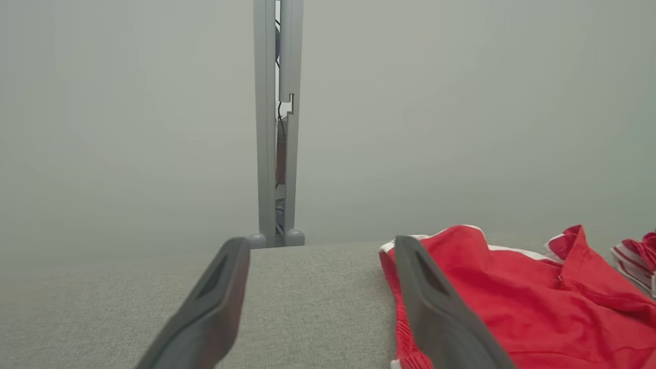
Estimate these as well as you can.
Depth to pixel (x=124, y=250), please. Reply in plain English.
632 millimetres or so.
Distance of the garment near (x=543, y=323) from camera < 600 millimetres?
yes
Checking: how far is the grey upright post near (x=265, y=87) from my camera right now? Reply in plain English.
Maybe 596 millimetres.
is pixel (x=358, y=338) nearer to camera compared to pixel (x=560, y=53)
yes
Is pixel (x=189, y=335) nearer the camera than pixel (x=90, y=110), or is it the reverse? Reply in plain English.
Should be pixel (x=189, y=335).
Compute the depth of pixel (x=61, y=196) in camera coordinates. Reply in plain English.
Approximately 577 millimetres.
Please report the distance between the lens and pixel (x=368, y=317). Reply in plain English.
Close to 294 millimetres.
